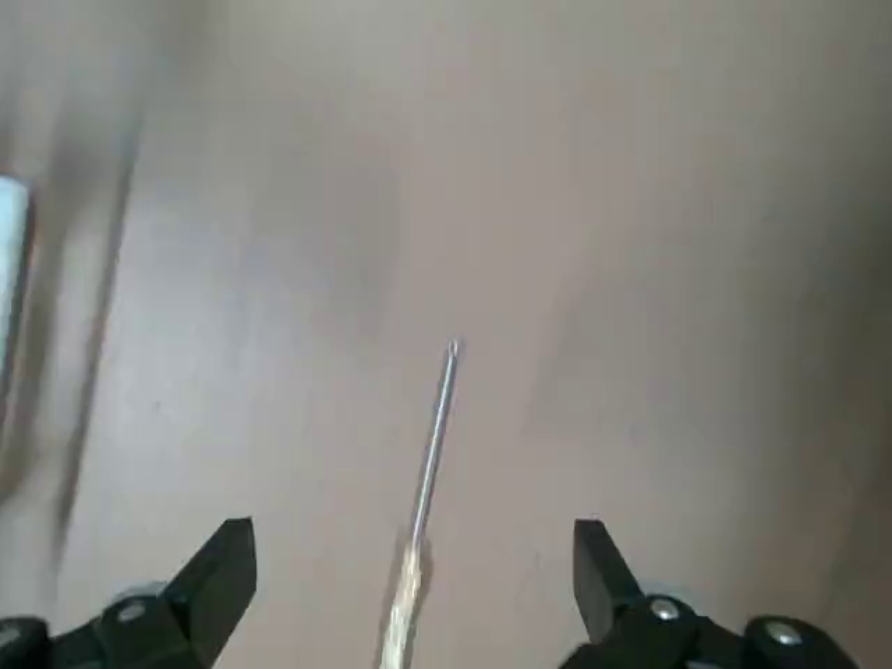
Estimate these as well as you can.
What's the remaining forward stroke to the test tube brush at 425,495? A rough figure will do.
4 inches.
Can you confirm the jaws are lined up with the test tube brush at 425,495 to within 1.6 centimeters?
No.
